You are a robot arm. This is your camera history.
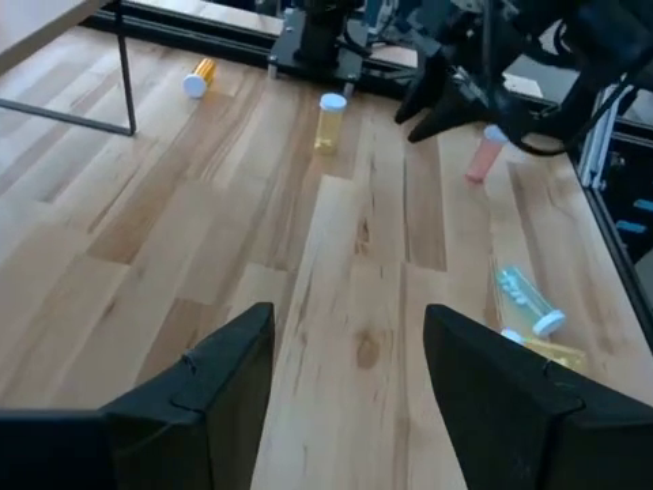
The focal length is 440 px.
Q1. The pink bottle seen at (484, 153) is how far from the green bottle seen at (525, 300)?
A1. Roughly 0.183 m in a straight line.

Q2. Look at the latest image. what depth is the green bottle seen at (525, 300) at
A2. I'd estimate 0.388 m.

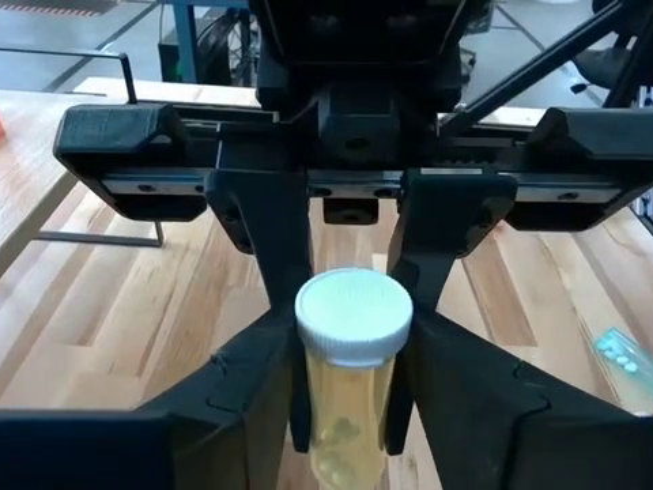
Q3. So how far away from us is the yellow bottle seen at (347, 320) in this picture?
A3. Depth: 0.095 m.

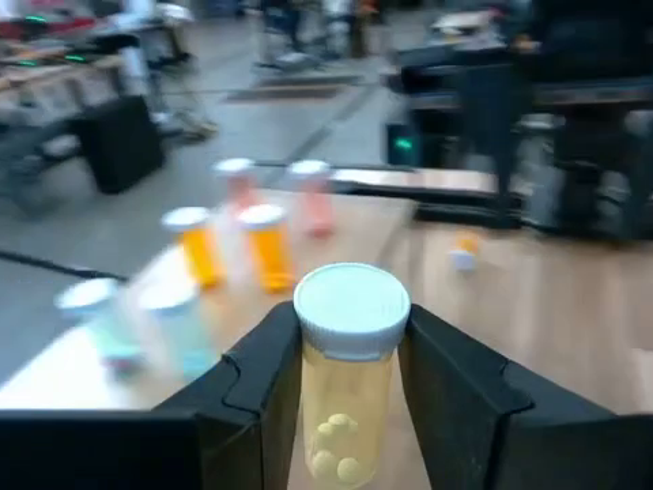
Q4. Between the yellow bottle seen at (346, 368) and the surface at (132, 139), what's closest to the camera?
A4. The yellow bottle seen at (346, 368) is in front.

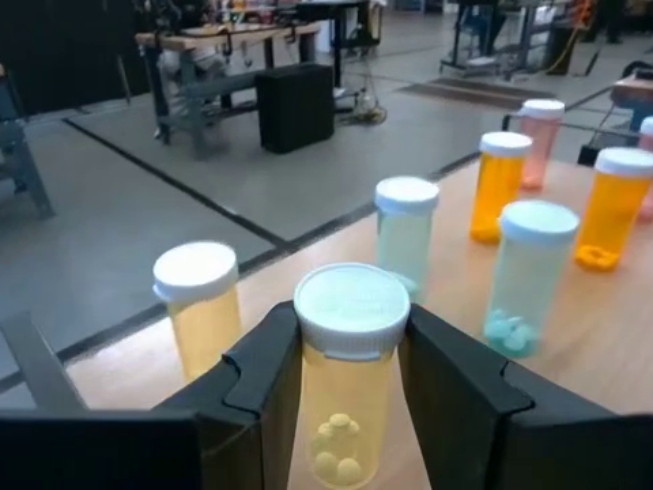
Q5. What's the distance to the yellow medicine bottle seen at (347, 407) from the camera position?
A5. It's 0.109 m away.

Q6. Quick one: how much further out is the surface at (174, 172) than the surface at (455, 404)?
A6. The surface at (174, 172) sits 3.048 m further back.

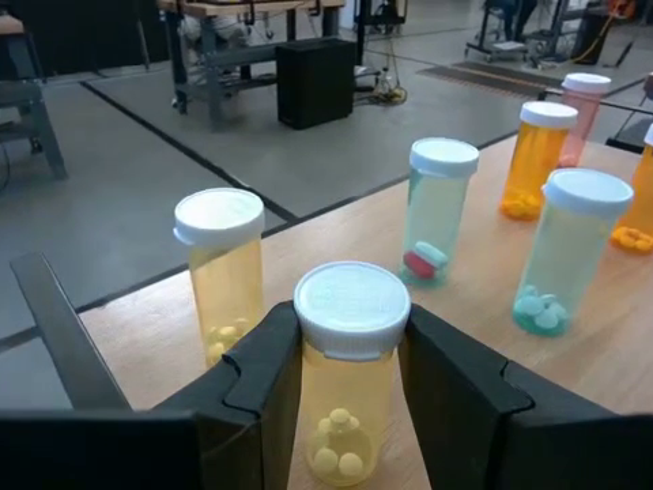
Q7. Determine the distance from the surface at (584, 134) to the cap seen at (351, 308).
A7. About 0.280 m.

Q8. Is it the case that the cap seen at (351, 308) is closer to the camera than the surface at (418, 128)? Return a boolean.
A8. True

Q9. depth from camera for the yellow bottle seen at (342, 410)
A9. It's 0.110 m away.

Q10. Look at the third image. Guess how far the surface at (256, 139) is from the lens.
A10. The surface at (256, 139) sits about 3.815 m away.

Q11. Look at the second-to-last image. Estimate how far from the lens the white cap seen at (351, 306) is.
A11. Around 0.100 m.

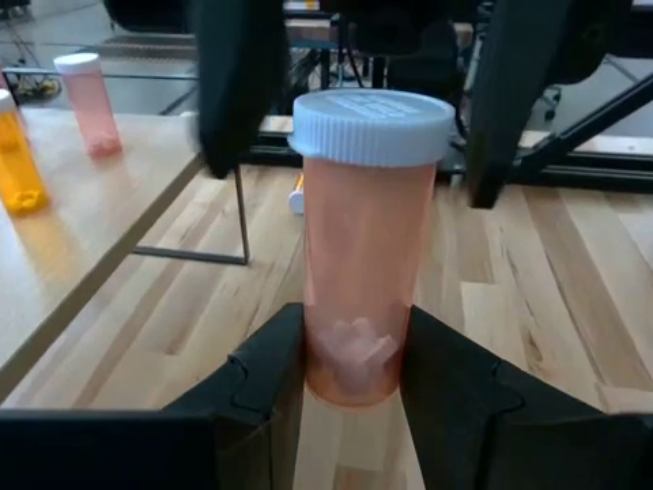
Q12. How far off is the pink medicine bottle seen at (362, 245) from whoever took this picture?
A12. 0.079 m.

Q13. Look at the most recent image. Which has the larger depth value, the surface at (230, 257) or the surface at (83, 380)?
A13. The farther one is the surface at (230, 257).

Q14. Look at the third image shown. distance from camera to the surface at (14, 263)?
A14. I'd say 2.531 m.

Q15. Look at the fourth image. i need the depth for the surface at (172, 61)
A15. Maybe 3.490 m.

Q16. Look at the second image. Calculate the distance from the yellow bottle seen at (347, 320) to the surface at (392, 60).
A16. approx 0.077 m

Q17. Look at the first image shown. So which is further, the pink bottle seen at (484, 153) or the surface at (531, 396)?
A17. I'd go with the pink bottle seen at (484, 153).

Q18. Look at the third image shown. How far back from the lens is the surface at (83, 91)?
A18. About 3.706 m.

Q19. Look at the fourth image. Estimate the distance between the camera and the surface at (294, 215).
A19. Looks like 2.490 m.

